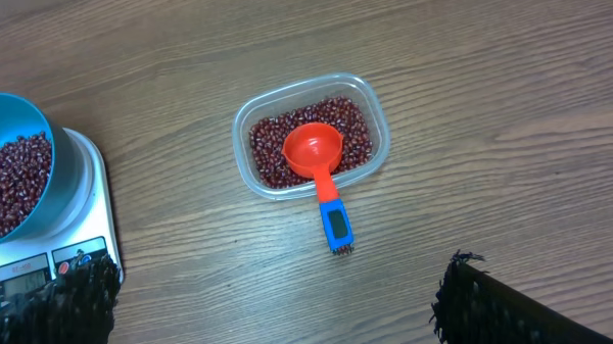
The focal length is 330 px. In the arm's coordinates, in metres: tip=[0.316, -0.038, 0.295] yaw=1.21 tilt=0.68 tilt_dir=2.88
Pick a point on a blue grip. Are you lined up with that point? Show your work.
Blue grip: at (337, 226)
Going straight down, the gripper lands at: (303, 251)
Offset right in the image ~ 0.032 m
Offset up in the image ~ 0.025 m
Image right, in the arm's axes = (cos(yaw), sin(yaw)) = (cos(1.21), sin(1.21)) = (0.353, 0.936)
Image up, in the arm's axes = (-sin(yaw), cos(yaw)) = (-0.936, 0.353)
Move = offset right * image right + offset up * image up = 0.032 * (0.353, 0.936) + 0.025 * (-0.936, 0.353) = (-0.012, 0.039) m
New position = tip + move = (0.316, -0.038) + (-0.012, 0.039) = (0.304, 0.001) m
Distance to move = sqrt((-0.012)**2 + 0.039**2) = 0.041 m
Lined up (within 0.02 m)? 0.041 >= 0.02, so no
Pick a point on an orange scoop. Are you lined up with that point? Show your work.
Orange scoop: at (312, 150)
Going straight down, the gripper lands at: (303, 251)
Offset right in the image ~ 0.011 m
Offset up in the image ~ 0.113 m
Image right, in the arm's axes = (cos(yaw), sin(yaw)) = (cos(1.21), sin(1.21)) = (0.353, 0.936)
Image up, in the arm's axes = (-sin(yaw), cos(yaw)) = (-0.936, 0.353)
Move = offset right * image right + offset up * image up = 0.011 * (0.353, 0.936) + 0.113 * (-0.936, 0.353) = (-0.102, 0.050) m
New position = tip + move = (0.316, -0.038) + (-0.102, 0.050) = (0.214, 0.012) m
Distance to move = sqrt((-0.102)**2 + 0.050**2) = 0.114 m
Lined up (within 0.02 m)? 0.114 >= 0.02, so no
